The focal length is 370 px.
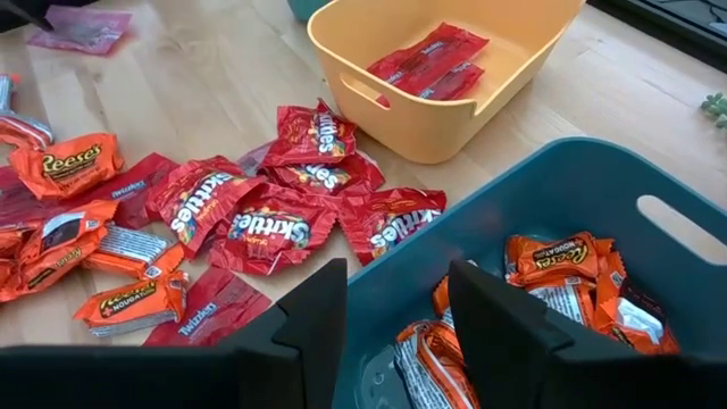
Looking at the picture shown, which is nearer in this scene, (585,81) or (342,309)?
(342,309)

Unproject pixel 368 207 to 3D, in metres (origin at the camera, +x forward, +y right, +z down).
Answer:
(0.264, 0.002, 0.000)

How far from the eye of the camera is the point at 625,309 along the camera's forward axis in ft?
0.642

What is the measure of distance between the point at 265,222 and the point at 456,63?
22.7cm

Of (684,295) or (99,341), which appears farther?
(99,341)

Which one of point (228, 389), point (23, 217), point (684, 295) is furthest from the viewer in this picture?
point (23, 217)

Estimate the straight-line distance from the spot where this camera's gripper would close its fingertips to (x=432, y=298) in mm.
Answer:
127

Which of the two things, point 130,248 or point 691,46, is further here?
point 691,46

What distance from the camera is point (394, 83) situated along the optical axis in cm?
33.6

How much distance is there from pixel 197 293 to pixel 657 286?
0.281 m

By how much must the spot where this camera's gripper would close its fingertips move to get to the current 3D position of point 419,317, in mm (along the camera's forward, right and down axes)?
(116, 23, 49)

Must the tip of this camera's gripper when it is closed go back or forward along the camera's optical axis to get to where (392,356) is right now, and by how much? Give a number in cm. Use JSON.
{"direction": "forward", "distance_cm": 10.8}

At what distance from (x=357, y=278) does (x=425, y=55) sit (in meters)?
0.265

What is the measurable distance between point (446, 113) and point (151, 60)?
333 mm

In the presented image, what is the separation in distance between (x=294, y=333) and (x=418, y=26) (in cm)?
37.0

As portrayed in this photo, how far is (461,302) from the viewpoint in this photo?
0.310ft

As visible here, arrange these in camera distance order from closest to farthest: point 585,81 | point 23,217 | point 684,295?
point 684,295, point 23,217, point 585,81

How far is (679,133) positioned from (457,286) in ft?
1.052

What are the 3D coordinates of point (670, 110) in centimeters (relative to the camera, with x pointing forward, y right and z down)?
(31.4, 26.3, -8.3)

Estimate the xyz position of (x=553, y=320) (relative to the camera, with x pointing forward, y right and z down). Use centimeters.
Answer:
(6.8, 3.5, 2.1)

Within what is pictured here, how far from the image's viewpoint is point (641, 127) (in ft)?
1.003

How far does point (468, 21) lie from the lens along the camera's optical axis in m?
0.373

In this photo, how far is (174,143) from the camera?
1.052ft

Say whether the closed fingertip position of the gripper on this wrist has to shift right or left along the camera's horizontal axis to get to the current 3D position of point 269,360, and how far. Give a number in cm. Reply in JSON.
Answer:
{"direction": "left", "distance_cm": 2.2}

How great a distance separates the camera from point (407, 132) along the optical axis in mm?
262

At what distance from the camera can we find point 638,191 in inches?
7.79

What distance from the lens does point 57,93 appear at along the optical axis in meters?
0.364
